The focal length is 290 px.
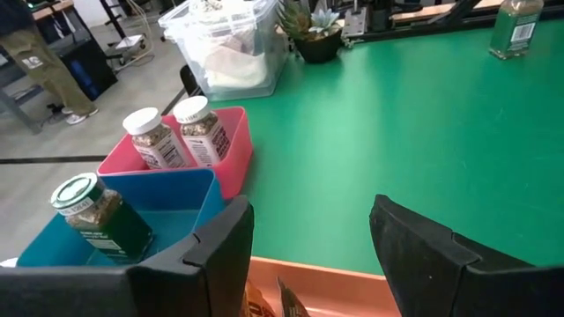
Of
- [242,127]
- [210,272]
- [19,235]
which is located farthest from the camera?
[19,235]

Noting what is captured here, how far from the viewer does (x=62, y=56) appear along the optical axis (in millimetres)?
3148

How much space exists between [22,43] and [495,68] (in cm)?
354.7

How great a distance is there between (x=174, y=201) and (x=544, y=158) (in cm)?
45.7

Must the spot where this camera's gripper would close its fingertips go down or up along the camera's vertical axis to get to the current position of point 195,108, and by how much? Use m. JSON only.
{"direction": "up", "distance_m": 0.088}

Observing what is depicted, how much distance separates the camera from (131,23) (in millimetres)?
5411

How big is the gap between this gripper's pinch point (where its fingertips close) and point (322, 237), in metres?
0.225

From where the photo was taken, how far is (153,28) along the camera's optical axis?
5246 millimetres

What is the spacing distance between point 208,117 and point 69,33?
4256mm

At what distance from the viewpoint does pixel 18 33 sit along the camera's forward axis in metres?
2.513

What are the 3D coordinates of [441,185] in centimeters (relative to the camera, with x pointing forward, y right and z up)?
(33.3, 18.4, -2.7)

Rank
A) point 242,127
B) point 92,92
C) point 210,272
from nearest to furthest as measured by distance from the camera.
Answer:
point 210,272, point 242,127, point 92,92

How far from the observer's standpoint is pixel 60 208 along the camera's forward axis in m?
0.275

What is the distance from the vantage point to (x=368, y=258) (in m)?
0.290

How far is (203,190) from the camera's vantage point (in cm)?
36.2

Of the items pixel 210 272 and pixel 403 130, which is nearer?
pixel 210 272

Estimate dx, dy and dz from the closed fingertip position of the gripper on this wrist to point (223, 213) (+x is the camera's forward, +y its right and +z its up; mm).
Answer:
(-22, -29, 3)

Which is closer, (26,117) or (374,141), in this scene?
(374,141)

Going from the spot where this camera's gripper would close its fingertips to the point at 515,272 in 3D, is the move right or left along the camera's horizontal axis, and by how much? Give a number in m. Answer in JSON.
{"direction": "right", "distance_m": 0.027}

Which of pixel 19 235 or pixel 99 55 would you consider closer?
pixel 19 235

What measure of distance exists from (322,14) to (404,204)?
449mm

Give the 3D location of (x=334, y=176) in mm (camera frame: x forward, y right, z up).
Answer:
(385, 67, -19)

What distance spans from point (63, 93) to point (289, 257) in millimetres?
3636

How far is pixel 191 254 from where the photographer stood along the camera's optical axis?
0.206 feet

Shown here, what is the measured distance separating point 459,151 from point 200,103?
13.45 inches

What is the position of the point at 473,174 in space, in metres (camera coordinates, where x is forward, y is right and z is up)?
(0.333, 0.222, -0.015)

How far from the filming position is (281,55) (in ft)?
2.188
